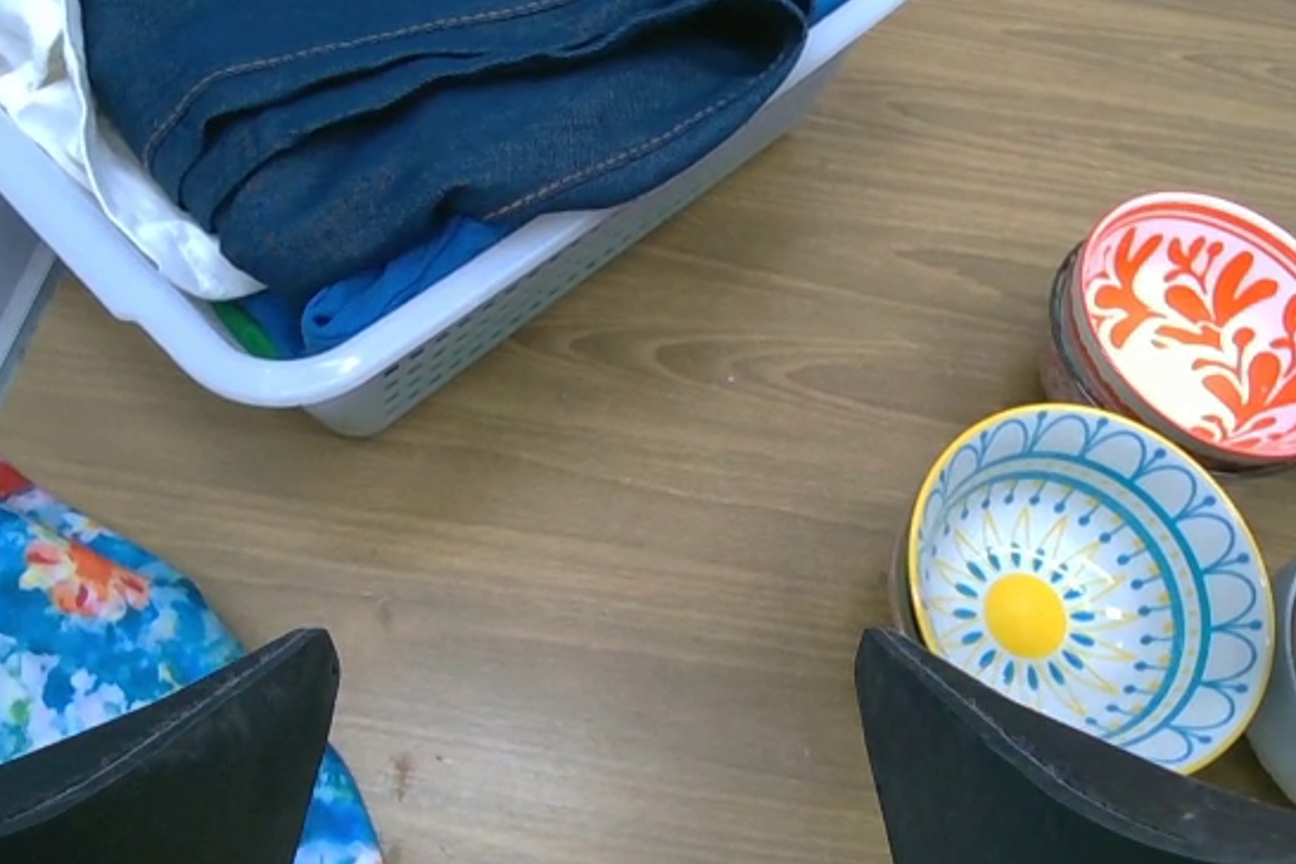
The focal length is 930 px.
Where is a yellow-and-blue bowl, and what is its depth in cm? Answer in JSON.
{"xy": [1090, 580], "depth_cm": 33.2}
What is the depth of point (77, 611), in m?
0.291
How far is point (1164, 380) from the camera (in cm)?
38.0
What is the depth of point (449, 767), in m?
0.325
